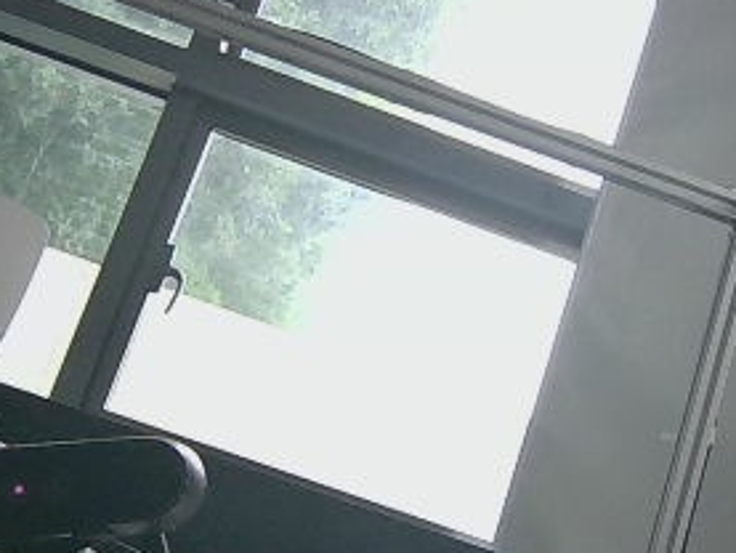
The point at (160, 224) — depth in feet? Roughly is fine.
roughly 9 feet
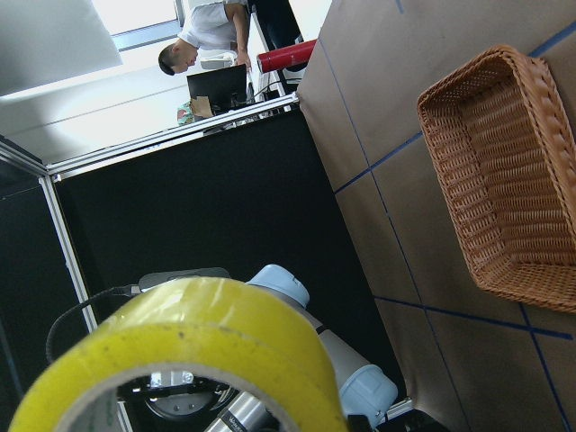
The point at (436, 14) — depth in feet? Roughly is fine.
roughly 2 feet
